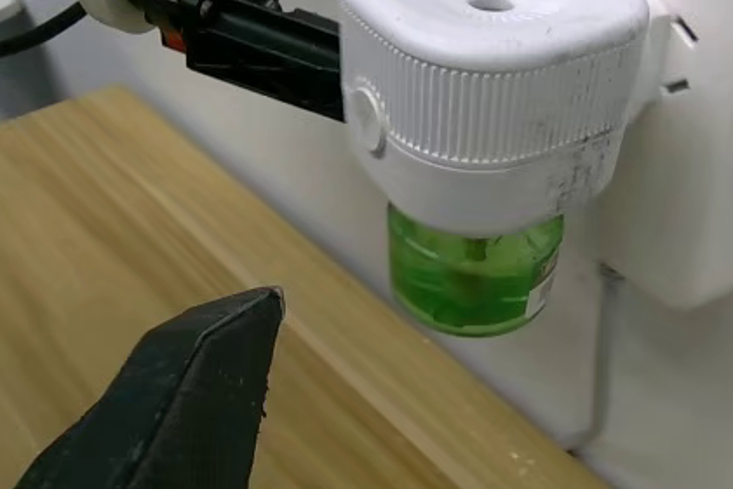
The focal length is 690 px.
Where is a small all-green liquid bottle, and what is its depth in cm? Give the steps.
Position in the image: (464, 286)
Opposite edges: (392, 269), (552, 279)
Size in pixels = sqrt((552 - 392)^2 + (279 - 269)^2) = 160 px
Physical size: about 4.2 cm
Distance from the camera = focal length * physical size / size in pixels = 690 * 4.2 / 160 = 18.1 cm
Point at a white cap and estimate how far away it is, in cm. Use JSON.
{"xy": [493, 47], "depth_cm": 11.8}
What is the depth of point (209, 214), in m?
0.471
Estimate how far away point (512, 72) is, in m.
0.119
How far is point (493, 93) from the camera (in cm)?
12.1
